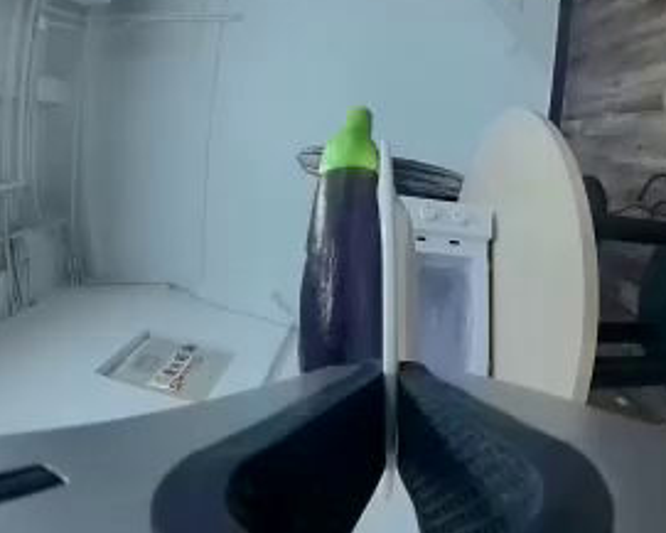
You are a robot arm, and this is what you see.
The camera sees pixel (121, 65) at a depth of 2.1 m.
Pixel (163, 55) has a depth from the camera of 2.1 m.
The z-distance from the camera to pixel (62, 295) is 2.2 m.
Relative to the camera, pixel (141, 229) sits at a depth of 2.5 m.
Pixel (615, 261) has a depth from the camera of 1.3 m.
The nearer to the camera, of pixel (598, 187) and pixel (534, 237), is pixel (534, 237).
